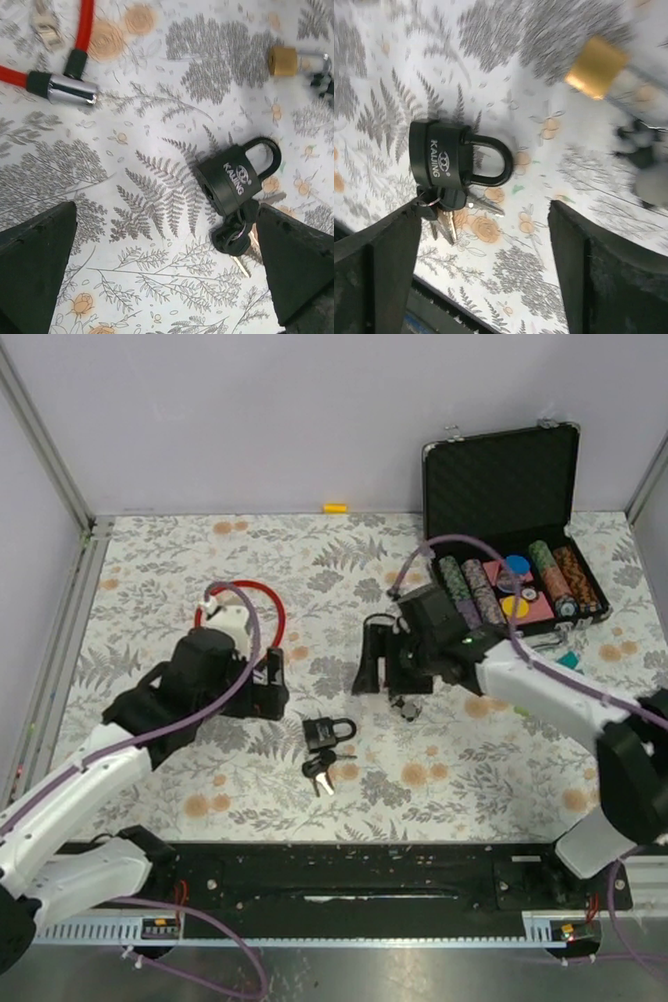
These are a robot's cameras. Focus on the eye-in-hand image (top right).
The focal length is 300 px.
Does the brass padlock at [597, 66] appear on the left or right relative to the tool tip?
Right.
